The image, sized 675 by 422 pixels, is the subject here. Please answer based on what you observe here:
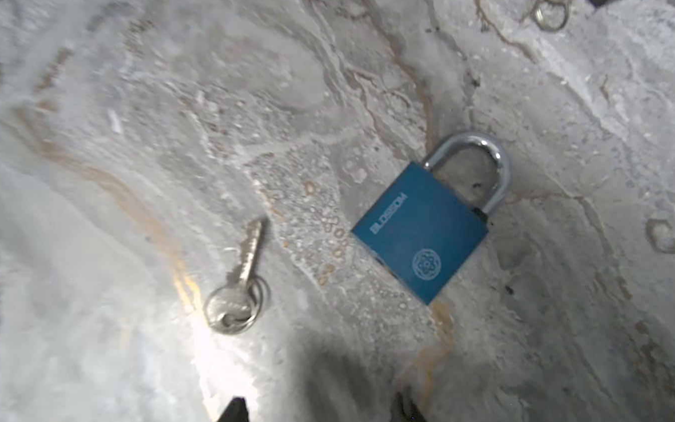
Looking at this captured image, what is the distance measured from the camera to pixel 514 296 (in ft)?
0.428

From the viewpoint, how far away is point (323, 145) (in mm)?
141

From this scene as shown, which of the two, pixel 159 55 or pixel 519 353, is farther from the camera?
pixel 159 55

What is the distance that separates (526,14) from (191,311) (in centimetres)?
18.1

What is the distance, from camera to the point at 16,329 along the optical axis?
0.128m

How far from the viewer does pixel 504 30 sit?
14.9 cm

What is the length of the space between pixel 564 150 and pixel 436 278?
7.5 cm

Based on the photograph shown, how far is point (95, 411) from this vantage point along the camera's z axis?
123 mm

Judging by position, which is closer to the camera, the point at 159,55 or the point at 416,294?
the point at 416,294

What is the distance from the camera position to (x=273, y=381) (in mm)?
125

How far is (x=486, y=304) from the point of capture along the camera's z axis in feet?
0.427

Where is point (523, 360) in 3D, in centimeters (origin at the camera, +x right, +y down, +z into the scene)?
(6.9, 5.2, 12.7)

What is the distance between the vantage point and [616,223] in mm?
135

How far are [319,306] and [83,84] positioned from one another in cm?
13.8

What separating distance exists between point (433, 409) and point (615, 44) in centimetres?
15.7

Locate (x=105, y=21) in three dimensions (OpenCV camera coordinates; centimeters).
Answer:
(-10.6, -8.0, 15.0)

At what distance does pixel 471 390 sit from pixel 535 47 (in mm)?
133

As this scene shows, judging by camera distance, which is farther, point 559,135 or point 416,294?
point 559,135

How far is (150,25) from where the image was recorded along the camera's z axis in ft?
0.492

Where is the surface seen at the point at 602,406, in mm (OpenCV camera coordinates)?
(96, 67, 124)

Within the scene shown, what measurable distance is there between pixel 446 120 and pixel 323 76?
0.055 m
